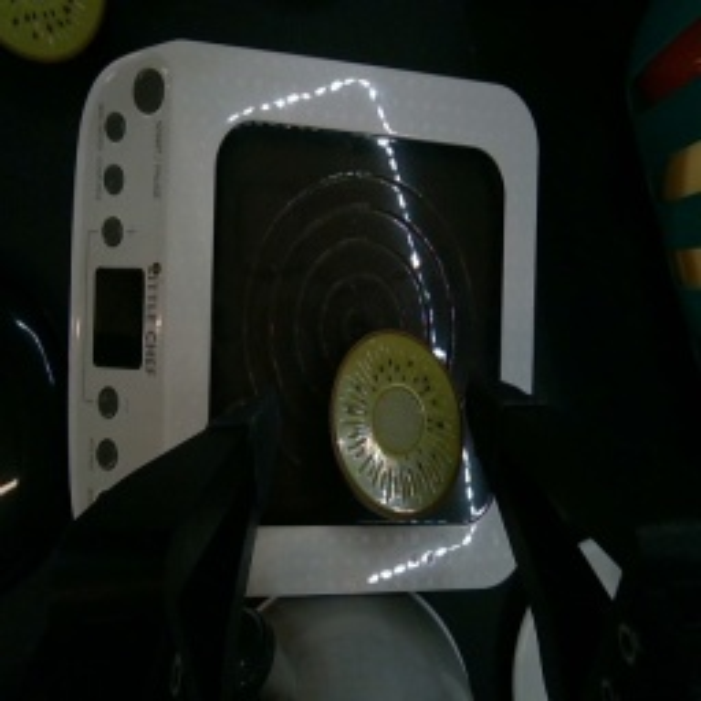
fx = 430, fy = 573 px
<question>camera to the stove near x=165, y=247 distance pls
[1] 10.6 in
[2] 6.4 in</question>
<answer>[2]</answer>
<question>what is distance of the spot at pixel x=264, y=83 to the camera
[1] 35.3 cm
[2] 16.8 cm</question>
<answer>[2]</answer>
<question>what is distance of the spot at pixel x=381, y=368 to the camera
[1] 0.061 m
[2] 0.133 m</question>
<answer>[2]</answer>
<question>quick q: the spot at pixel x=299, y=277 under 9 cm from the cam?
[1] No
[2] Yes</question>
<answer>[1]</answer>
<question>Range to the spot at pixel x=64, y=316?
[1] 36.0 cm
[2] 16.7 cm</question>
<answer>[2]</answer>
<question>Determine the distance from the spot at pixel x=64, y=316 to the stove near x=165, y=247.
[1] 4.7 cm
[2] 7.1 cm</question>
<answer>[1]</answer>
